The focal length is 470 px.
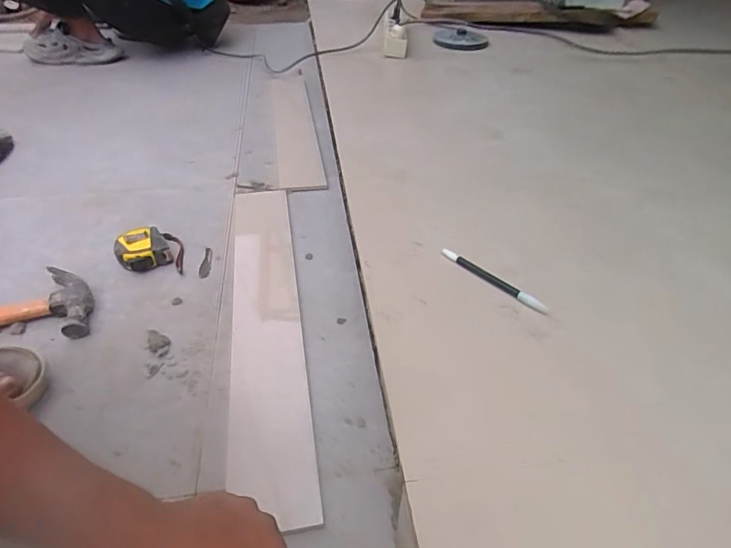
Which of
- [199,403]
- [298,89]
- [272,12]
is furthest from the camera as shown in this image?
[272,12]

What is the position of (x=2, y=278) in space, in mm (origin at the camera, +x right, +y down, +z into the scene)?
(-544, 7, 699)

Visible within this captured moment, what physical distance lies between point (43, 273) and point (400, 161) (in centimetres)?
57.7

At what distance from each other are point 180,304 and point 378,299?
1.015 ft

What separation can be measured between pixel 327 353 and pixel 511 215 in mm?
317

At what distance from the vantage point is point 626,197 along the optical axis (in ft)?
2.242

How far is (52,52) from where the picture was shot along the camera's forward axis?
1314 mm

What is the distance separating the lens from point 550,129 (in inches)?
33.66

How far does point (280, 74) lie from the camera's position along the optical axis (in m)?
1.265

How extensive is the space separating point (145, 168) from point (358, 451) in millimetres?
735

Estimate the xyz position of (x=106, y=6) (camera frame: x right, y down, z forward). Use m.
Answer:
(-0.685, -0.709, 1.234)

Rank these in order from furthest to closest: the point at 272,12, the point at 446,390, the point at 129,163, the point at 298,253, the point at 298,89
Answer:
the point at 272,12 → the point at 298,89 → the point at 129,163 → the point at 298,253 → the point at 446,390

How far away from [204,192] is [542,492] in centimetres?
74.8

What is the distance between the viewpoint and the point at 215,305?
2.143ft

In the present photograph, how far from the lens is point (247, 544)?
285mm

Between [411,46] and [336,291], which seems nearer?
[336,291]

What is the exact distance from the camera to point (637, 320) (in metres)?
0.513

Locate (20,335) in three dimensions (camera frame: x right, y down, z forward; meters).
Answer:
(-0.453, 0.081, 0.612)

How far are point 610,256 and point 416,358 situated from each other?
1.007 ft

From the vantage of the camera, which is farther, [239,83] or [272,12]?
[272,12]

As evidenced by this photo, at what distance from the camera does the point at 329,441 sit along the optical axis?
19.77 inches

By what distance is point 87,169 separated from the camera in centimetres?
94.9
